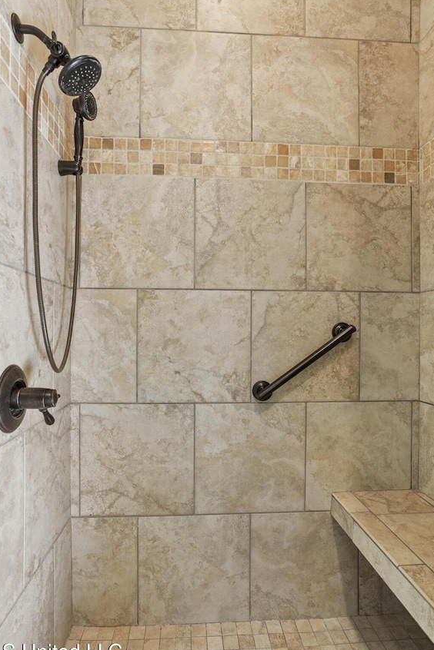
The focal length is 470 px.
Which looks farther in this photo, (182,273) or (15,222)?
(182,273)

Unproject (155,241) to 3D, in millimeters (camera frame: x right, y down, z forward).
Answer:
(-229, -309, 1715)

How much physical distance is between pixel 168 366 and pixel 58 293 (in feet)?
1.53

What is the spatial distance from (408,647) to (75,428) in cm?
139

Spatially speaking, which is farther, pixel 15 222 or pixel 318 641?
pixel 318 641

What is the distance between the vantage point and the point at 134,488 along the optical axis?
5.65 feet

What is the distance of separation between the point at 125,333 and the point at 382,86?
1.37 meters

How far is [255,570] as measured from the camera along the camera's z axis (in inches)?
69.0

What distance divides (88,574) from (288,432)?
90cm

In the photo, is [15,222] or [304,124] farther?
[304,124]

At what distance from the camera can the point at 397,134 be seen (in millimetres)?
1807

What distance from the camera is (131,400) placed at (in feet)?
5.64

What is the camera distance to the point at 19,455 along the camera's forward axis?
118cm

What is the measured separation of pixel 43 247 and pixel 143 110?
712 millimetres

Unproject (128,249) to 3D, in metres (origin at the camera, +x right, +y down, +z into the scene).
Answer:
(-0.32, -0.28, 1.71)

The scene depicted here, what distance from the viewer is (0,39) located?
1041 mm

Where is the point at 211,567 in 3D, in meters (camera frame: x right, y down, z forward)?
(-0.02, 0.90, 1.74)

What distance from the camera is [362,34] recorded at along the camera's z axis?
1.78 m

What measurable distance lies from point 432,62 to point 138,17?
111 cm

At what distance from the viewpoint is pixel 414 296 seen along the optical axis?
1.82 metres

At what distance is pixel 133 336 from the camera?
1.72 m
